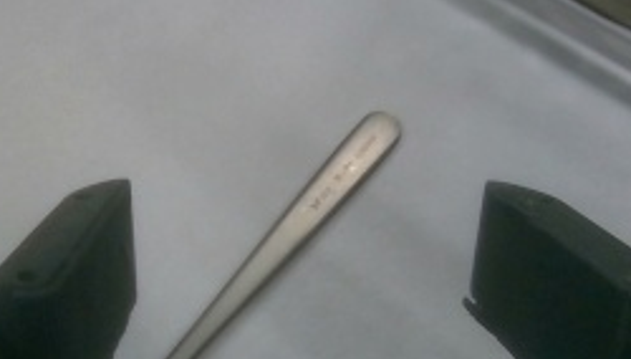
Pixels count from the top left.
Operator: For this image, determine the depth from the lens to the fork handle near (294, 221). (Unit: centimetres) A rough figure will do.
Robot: around 16 cm
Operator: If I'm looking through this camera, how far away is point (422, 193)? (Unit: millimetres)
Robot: around 170 mm
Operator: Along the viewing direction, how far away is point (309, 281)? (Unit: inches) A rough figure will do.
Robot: around 6 in
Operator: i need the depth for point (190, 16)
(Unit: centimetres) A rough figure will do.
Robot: around 18 cm
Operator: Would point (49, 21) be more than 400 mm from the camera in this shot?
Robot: no
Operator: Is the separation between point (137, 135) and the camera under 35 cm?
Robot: yes
